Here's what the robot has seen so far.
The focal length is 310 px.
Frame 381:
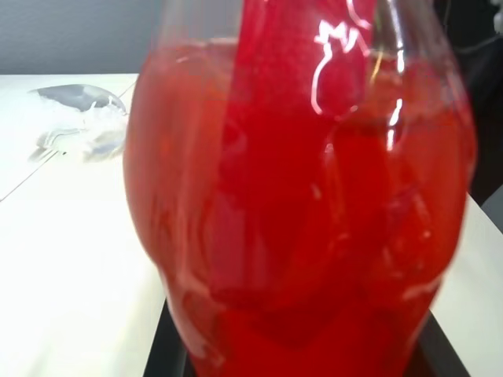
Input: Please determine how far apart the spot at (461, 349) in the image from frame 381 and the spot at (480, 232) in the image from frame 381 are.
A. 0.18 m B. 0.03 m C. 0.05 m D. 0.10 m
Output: D
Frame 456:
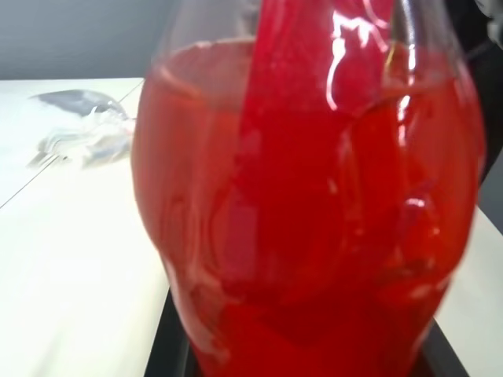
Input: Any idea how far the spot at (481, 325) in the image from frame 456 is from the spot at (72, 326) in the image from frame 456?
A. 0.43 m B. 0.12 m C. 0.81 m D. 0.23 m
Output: D
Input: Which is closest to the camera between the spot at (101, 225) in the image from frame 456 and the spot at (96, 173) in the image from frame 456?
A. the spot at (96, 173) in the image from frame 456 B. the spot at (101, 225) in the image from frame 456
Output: B
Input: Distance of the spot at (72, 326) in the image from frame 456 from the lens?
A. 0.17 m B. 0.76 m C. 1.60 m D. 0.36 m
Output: A
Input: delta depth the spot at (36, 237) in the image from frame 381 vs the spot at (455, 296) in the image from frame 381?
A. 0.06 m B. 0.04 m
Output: B
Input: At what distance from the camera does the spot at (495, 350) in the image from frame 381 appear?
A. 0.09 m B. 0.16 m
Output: B
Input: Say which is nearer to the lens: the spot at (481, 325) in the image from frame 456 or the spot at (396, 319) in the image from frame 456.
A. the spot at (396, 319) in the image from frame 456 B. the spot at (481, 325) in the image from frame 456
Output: A
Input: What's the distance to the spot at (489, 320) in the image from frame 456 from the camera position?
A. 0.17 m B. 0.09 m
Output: A
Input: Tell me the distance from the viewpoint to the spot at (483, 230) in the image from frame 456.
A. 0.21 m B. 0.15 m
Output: A
